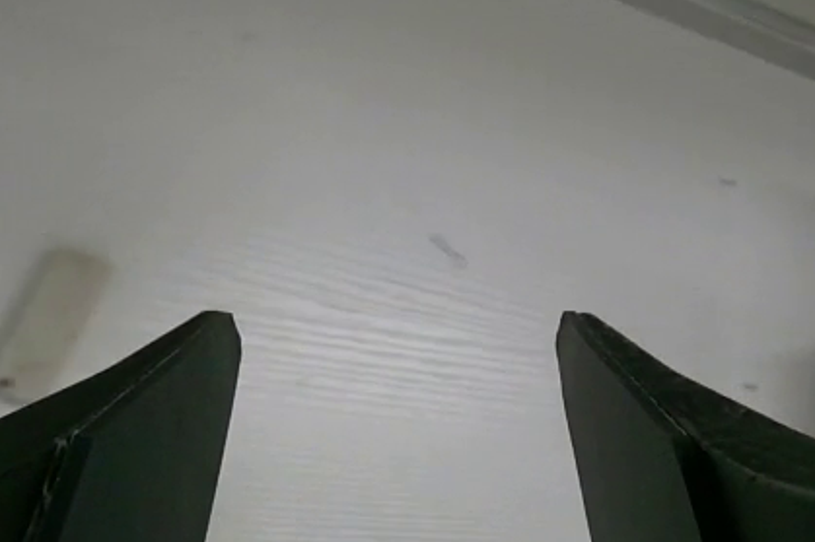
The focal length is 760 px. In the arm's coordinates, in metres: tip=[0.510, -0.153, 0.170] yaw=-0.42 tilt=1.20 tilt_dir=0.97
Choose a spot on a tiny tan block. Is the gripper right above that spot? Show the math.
Tiny tan block: pixel (41, 321)
Where the gripper would land: (241, 391)
Error right in the picture ≈ -0.072 m
Error up in the picture ≈ 0.021 m
Picture right, in the arm's axes = (cos(yaw), sin(yaw)) = (cos(-0.42), sin(-0.42)) = (0.913, -0.408)
Picture up, in the arm's axes = (-sin(yaw), cos(yaw)) = (0.408, 0.913)
Move = error right × picture right + error up × picture up = -0.072 × (0.913, -0.408) + 0.021 × (0.408, 0.913) = (-0.057, 0.049) m
Goal = tip + move = (0.510, -0.153) + (-0.057, 0.049) = (0.453, -0.104) m
Length of the move = √((-0.057)² + 0.049²) = 0.075 m
Lined up (within 0.02 m)? 0.075 ≥ 0.02, so no
